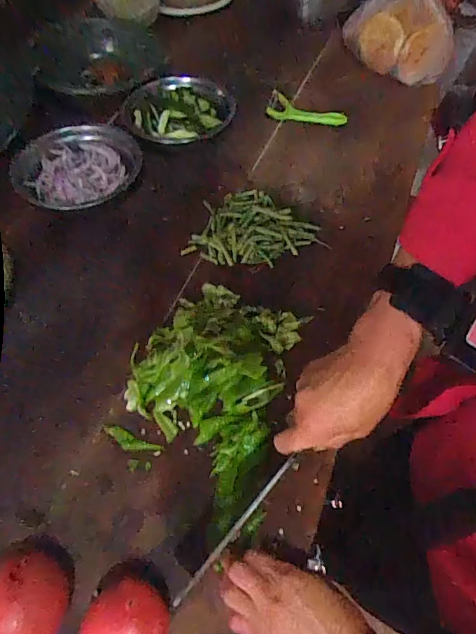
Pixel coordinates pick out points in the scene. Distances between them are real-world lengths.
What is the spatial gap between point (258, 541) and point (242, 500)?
0.041 m

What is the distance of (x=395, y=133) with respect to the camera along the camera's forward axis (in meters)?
0.937

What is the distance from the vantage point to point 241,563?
0.364 metres

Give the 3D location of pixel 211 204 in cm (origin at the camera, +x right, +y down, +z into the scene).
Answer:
(-4.1, -17.4, 64.8)

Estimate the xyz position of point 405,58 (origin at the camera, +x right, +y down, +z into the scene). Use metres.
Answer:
(0.329, -0.507, 0.817)

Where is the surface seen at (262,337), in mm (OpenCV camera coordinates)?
(31, 26, 524)

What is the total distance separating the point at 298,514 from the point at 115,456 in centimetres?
20.7

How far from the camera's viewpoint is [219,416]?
47.4 centimetres

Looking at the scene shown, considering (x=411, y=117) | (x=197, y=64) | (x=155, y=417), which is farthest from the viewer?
(x=197, y=64)

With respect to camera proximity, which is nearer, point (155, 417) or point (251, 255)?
point (155, 417)

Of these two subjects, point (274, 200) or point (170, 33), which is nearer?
point (274, 200)

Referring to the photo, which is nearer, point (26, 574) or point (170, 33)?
point (26, 574)

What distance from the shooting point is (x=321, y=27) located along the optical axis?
39.35 inches

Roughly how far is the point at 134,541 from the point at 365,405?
0.899ft

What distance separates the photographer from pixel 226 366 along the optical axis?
483 millimetres

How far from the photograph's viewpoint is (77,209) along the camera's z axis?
586 millimetres

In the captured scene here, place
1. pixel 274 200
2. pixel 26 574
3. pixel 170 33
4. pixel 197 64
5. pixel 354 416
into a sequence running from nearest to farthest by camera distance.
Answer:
pixel 354 416 < pixel 26 574 < pixel 274 200 < pixel 170 33 < pixel 197 64

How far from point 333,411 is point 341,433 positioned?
22 mm

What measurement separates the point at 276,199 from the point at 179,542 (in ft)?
1.619

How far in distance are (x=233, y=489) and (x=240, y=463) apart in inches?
1.05

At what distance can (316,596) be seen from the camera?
338 mm

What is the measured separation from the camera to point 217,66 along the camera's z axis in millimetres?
1157

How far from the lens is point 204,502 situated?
0.433m
